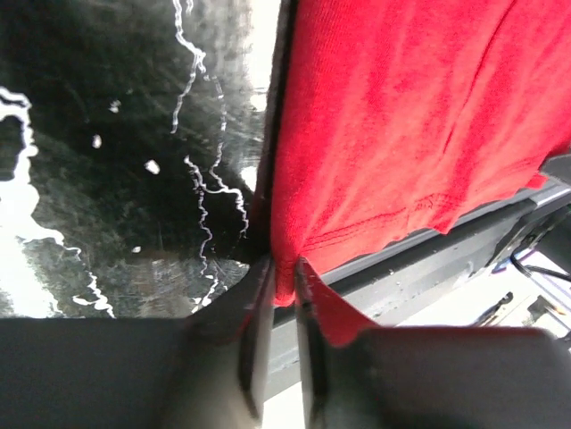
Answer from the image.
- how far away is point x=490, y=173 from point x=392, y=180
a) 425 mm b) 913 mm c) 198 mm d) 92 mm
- d) 92 mm
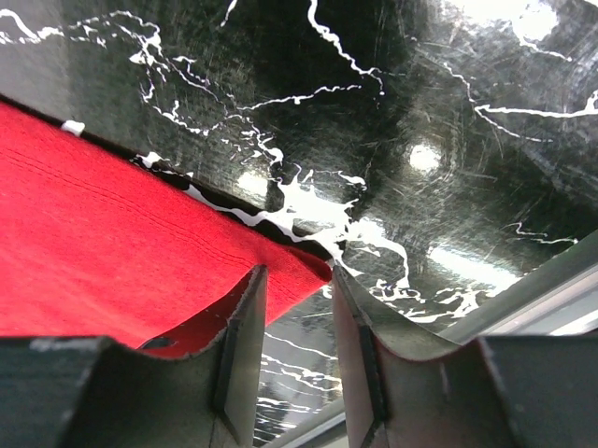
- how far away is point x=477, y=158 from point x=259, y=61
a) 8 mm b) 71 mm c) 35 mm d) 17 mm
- b) 71 mm
